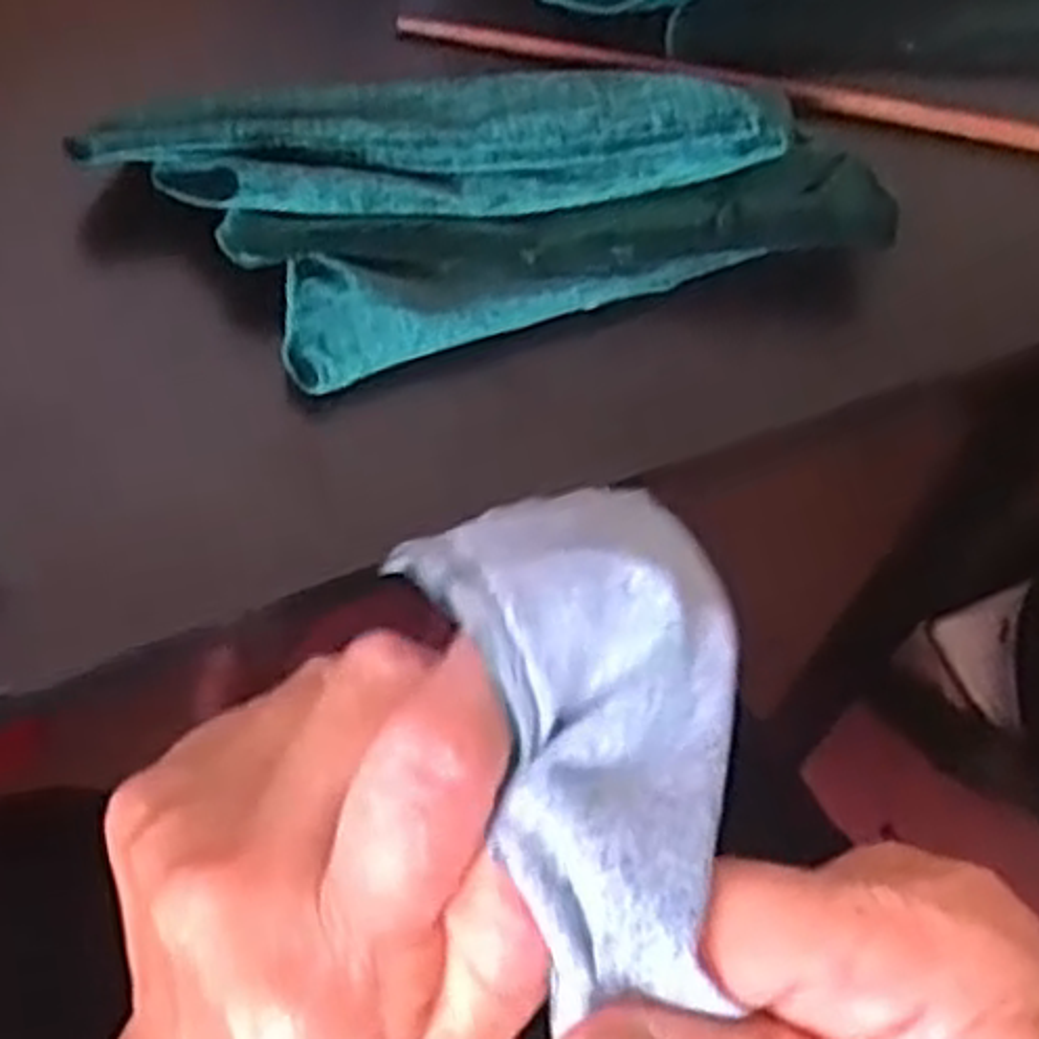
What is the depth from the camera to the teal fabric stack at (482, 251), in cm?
37.4
